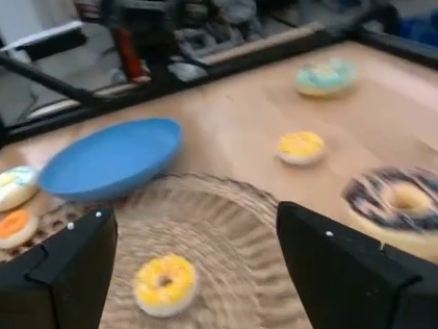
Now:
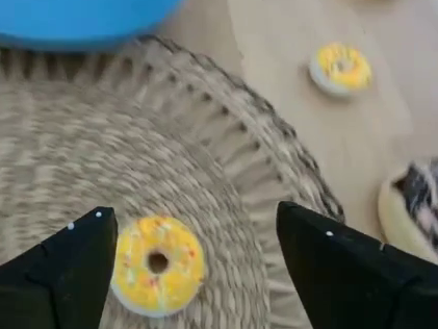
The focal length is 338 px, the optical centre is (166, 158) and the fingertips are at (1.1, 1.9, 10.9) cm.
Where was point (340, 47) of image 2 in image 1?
[295, 134]
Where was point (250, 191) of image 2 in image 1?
[238, 237]
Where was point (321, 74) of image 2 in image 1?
[284, 154]
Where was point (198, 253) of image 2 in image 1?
[189, 269]
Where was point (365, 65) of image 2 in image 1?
[315, 136]
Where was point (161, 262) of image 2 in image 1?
[169, 283]
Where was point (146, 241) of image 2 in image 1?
[155, 270]
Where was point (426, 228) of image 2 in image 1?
[368, 214]
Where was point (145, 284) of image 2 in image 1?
[153, 291]
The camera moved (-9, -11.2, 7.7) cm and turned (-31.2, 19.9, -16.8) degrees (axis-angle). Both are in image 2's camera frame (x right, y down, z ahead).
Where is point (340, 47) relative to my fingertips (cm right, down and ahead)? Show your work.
In image 1: (295, 134)
Lens distortion: small
Corrected for the turn = (295, 134) rotated by (31.2, -19.9, 16.8) degrees = (213, -40)
Shift in x = 213 - 340 = -127 px
Pixels from centre = 213 - 166 = 47 px
Depth = (focal length · move right - pixels from centre · move ahead) / shift = (338 · (-9) - 47 · 7.7) / (-127) = (-3042 - 361.9) / (-127) = -3403.9 / (-127) = 26.8 cm
Right of the camera = (x - centre x) · depth / focal length = (340 - 166) · 26.8 / 338 = 13.8 cm
Down from the camera = (y - centre y) · depth / focal length = (47 - 158) · 26.8 / 338 = -8.8 cm
Offset = (right, down, depth) - fingertips = (13.8, -8.8, 26.8) - (1.1, 1.9, 10.9) = (12.7, -10.7, 15.9) cm
Would closing now pinch that exact spot? no
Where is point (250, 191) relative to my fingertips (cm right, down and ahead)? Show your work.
In image 1: (238, 237)
Lens distortion: small
Corrected for the turn = (238, 237) rotated by (31.2, -19.9, 16.8) degrees = (120, 49)
Shift in y = 49 - 191 = -142 px
Pixels from centre = 49 - 158 = -109 px
Depth = (focal length · move down - pixels from centre · move ahead) / shift = (338 · (-11.2) - (-109) · 7.7) / (-142) = (-3785.6 - (-839.3)) / (-142) = -2946.3 / (-142) = 20.7 cm
Right of the camera = (x - centre x) · depth / focal length = (250 - 166) · 20.7 / 338 = 5.1 cm
Down from the camera = (y - centre y) · depth / focal length = (191 - 158) · 20.7 / 338 = 2.0 cm
Offset = (right, down, depth) - fingertips = (5.1, 2.0, 20.7) - (1.1, 1.9, 10.9) = (4.0, 0.1, 9.8) cm
Would closing now pinch that exact spot? no
